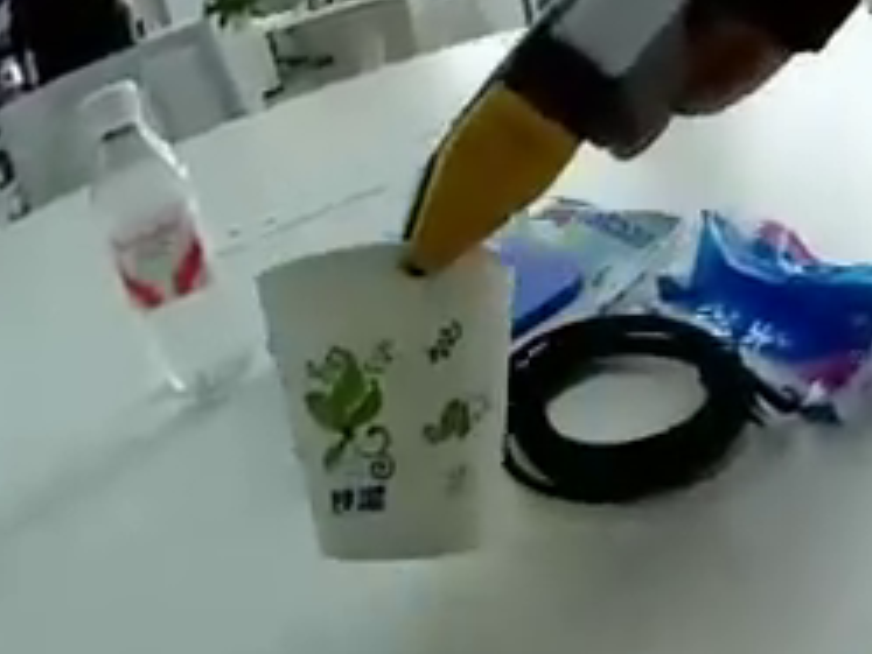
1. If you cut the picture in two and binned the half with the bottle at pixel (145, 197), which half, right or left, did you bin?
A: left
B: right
A
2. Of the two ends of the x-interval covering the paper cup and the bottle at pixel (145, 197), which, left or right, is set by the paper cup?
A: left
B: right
B
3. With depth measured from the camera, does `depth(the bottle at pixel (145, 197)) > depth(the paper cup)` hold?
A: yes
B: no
A
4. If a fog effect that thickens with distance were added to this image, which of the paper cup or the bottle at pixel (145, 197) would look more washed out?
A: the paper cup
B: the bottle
B
